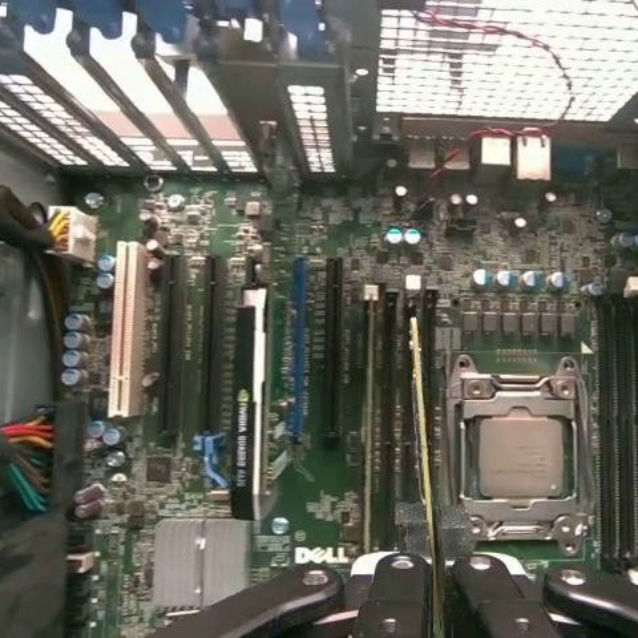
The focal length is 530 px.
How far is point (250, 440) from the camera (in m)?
0.199
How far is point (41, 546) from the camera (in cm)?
21.7
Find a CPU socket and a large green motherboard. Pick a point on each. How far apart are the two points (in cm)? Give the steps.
CPU socket: at (516, 441), depth ≈ 26.8 cm
Large green motherboard: at (481, 285), depth ≈ 27.4 cm
Gap across the image ≈ 8.2 cm
Depth gap = 27.4 − 26.8 = 0.6 cm
Distance = √(gap across the image² + depth gap²) = √(8.2² + 0.6²) = 8.2 cm
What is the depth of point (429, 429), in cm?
27.0
